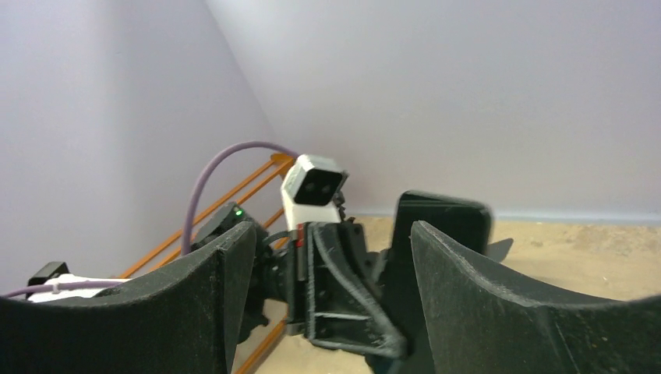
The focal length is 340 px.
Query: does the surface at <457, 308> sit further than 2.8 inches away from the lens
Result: yes
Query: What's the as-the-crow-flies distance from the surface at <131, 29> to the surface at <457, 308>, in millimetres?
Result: Around 969 millimetres.
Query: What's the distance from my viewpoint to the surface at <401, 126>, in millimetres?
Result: The depth is 825 millimetres.
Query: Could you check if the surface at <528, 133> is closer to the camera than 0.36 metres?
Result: no
